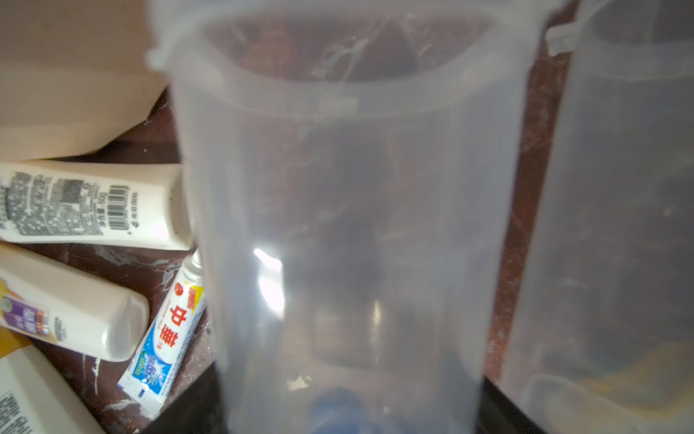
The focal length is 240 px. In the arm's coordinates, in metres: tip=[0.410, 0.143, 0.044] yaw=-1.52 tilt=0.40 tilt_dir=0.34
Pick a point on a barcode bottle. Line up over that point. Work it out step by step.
Barcode bottle: at (90, 205)
Where the gripper would land: (348, 315)
Offset right in the image ≈ -0.116 m
Offset up in the image ≈ 0.054 m
Image right, in the arm's axes = (cos(yaw), sin(yaw)) = (cos(-1.52), sin(-1.52)) = (0.051, -0.999)
Image up, in the arm's axes = (-sin(yaw), cos(yaw)) = (0.999, 0.051)
Move = offset right × image right + offset up × image up = -0.116 × (0.051, -0.999) + 0.054 × (0.999, 0.051) = (0.048, 0.119) m
Target = tip + move = (0.410, 0.143) + (0.048, 0.119) = (0.458, 0.262) m
Distance to move = √(0.048² + 0.119²) = 0.128 m
Lined up to begin with (within 0.02 m)? 0.128 ≥ 0.02, so no
